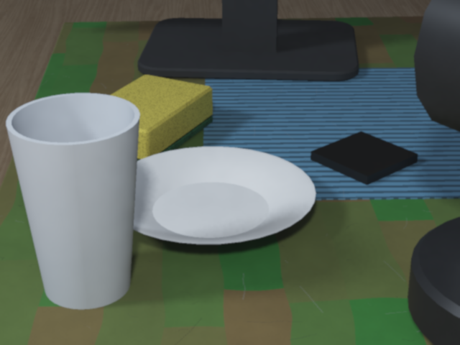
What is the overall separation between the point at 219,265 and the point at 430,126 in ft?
0.938

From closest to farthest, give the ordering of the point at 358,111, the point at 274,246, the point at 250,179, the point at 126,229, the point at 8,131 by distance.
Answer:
the point at 8,131 < the point at 126,229 < the point at 274,246 < the point at 250,179 < the point at 358,111

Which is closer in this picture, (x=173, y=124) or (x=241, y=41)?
(x=173, y=124)

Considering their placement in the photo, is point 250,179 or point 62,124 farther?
point 250,179

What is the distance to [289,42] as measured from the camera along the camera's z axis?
3.217 ft

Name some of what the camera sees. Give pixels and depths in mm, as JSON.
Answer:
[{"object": "tile", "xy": [364, 157], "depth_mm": 735}, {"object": "plate", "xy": [218, 195], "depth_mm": 687}]

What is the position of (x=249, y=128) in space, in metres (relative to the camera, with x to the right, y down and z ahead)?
(0.017, -0.038, 0.806)

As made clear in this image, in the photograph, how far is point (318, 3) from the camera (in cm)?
336.0

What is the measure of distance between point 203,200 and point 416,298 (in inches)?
7.71

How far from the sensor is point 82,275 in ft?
1.813

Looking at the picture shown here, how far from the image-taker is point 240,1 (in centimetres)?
93.1

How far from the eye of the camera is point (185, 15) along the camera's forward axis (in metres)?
3.241

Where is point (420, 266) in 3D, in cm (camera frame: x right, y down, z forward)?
(11.0, 5.4, 54.3)

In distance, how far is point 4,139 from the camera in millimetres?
2311

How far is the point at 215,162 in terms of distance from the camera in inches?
28.21

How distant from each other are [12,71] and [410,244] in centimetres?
227.3

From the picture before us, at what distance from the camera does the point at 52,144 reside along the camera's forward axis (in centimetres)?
50.6

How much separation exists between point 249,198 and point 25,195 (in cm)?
19.4
